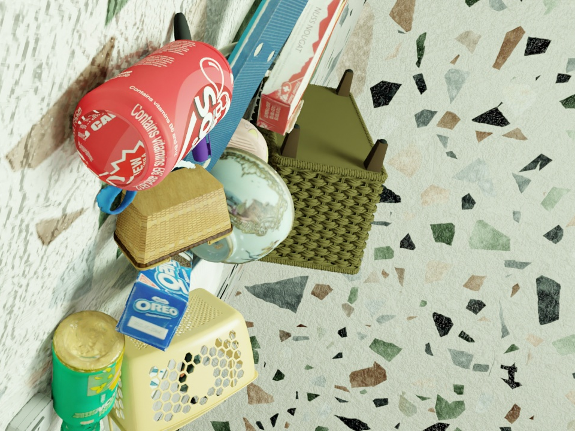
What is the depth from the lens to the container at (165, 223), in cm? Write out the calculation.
Edges: (114, 240), (224, 192)
True size across the line of sight ≈ 11.9 cm
Size in pixels = sqrt((224 - 114)^2 + (240 - 192)^2) = 120 px
Focal length ≈ 550 px
Distance from the camera = focal length * true size / size in pixels = 550 * 11.9 / 120 = 54.5 cm
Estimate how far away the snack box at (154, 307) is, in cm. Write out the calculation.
Edges: (185, 252), (146, 344)
True size across the line of sight ≈ 11.2 cm
Size in pixels = sqrt((185 - 146)^2 + (344 - 252)^2) = 100 px
Distance from the camera = focal length * true size / size in pixels = 550 * 11.2 / 100 = 61.6 cm
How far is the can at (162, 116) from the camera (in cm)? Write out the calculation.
Edges: (214, 47), (90, 171)
True size across the line of sight ≈ 13.0 cm
Size in pixels = sqrt((214 - 90)^2 + (171 - 47)^2) = 175 px
Distance from the camera = focal length * true size / size in pixels = 550 * 13.0 / 175 = 40.9 cm
